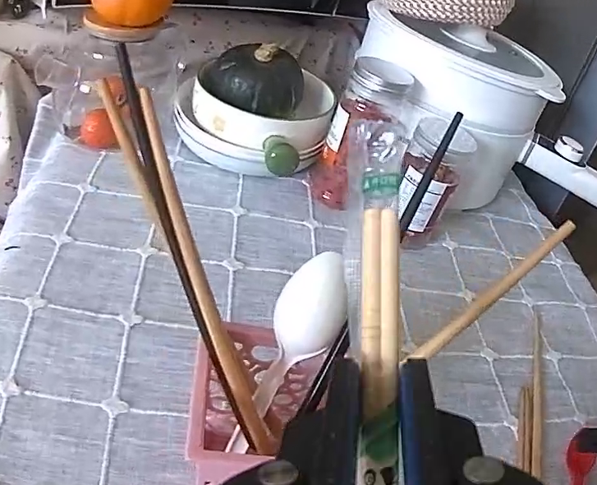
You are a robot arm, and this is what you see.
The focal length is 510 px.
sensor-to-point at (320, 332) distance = 23.6 cm.
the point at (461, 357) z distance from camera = 39.3 cm.
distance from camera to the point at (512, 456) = 32.2 cm.
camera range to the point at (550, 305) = 47.1 cm.
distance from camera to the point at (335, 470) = 7.9 cm.
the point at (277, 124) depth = 46.5 cm.
